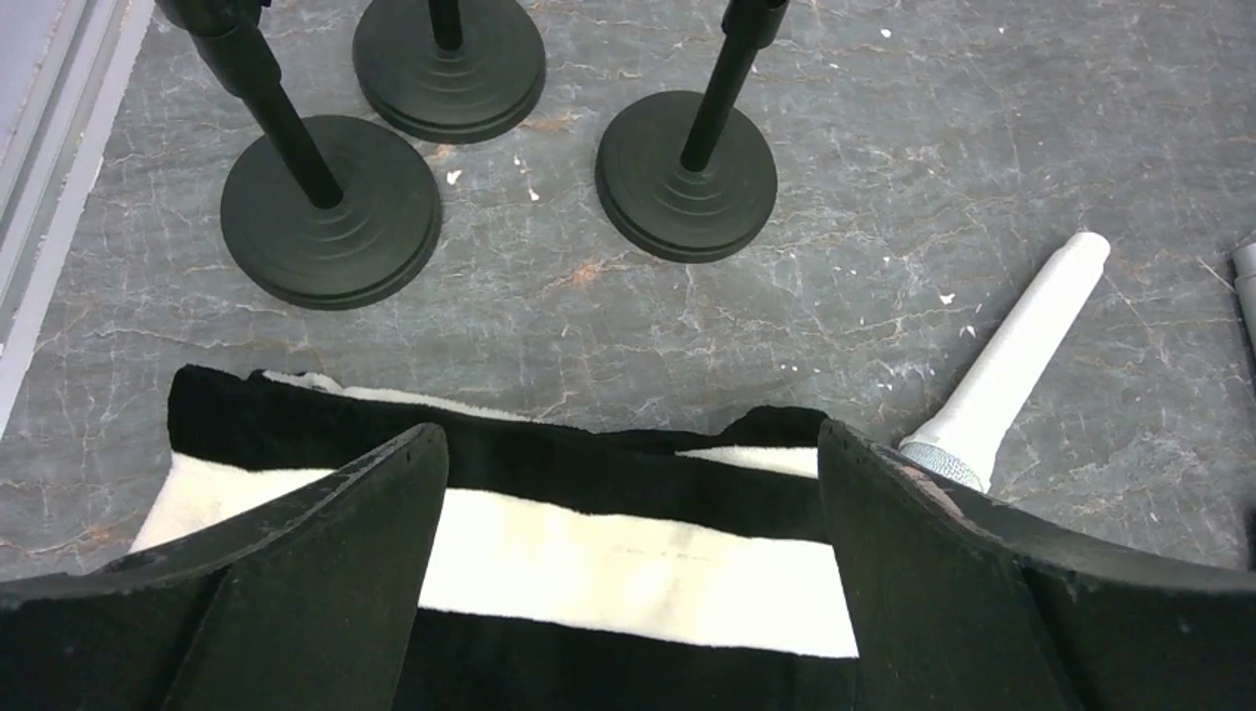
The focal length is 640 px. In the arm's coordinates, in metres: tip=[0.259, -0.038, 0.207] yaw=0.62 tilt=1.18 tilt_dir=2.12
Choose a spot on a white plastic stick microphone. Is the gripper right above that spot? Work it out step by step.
White plastic stick microphone: pixel (953, 445)
Where the gripper would land: (580, 495)
Gap right in the picture ≈ 0.195 m
Gap up in the picture ≈ 0.025 m
Picture right, in the arm's axes = (cos(yaw), sin(yaw)) = (cos(0.62), sin(0.62)) = (0.814, 0.581)
Picture up, in the arm's axes = (-sin(yaw), cos(yaw)) = (-0.581, 0.814)
Move = gap right × picture right + gap up × picture up = 0.195 × (0.814, 0.581) + 0.025 × (-0.581, 0.814) = (0.144, 0.134) m
New position = tip + move = (0.259, -0.038) + (0.144, 0.134) = (0.403, 0.096) m
Length of the move = √(0.144² + 0.134²) = 0.197 m
Lined up (within 0.02 m)? 0.197 ≥ 0.02, so no
